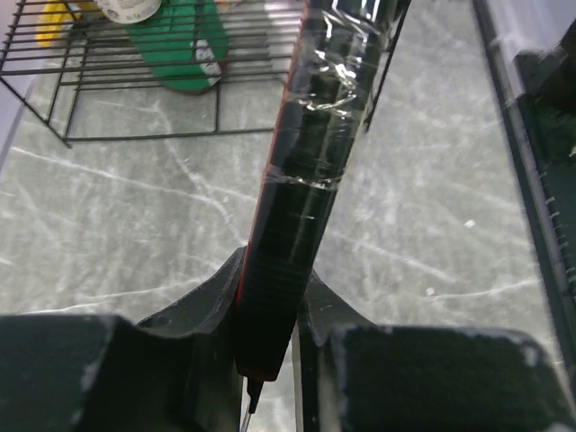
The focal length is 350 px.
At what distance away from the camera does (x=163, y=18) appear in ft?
1.320

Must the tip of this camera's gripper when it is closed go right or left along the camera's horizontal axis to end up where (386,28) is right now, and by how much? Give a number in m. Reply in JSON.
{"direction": "right", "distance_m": 0.026}

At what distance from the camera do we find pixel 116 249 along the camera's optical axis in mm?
438

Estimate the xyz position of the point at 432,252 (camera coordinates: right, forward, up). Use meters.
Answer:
(0.179, 0.432, -0.042)

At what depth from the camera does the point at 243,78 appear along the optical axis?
1.775 ft

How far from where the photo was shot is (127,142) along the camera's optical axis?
1.638ft

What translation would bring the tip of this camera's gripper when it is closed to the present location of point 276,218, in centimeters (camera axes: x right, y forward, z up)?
(0.4, -7.2, 1.8)

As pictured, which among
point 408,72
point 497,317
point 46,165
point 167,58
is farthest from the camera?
point 408,72

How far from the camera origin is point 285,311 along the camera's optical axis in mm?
88

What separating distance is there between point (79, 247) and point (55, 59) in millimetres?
329

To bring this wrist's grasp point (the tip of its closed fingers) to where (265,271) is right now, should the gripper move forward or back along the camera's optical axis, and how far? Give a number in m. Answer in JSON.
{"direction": "back", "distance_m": 0.067}

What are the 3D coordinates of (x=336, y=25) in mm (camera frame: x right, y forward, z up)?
(9, 66, 36)

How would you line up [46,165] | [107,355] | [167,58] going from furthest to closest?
[46,165]
[167,58]
[107,355]

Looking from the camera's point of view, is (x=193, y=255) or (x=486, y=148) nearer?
(x=193, y=255)

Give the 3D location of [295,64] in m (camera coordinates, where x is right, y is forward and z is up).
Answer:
(0.002, 0.070, 0.031)

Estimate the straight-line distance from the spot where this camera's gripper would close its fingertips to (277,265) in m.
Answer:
0.068

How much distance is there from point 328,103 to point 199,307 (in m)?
0.056

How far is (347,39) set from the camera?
6.6 cm

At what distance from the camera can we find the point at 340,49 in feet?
0.218

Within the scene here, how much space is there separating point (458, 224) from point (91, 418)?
0.478 m

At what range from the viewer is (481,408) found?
29 millimetres

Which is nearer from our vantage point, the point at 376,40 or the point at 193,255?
the point at 376,40

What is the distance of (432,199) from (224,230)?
273 millimetres

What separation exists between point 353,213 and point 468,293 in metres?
0.165

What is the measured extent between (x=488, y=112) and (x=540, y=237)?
0.197 meters

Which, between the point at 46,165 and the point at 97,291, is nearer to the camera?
the point at 97,291

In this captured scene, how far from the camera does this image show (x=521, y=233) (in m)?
0.441
